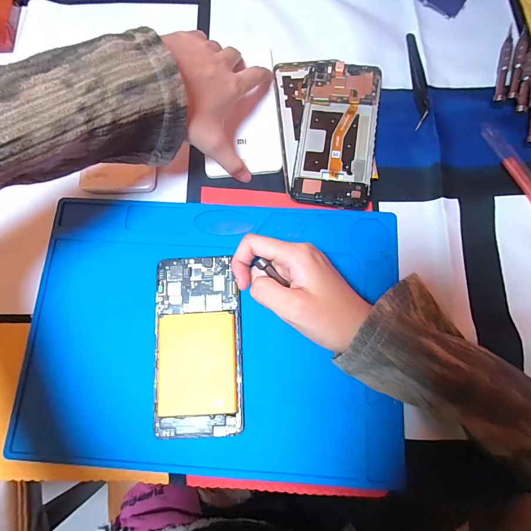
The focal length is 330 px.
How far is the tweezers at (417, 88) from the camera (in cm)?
33.4
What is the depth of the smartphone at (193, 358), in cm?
28.0
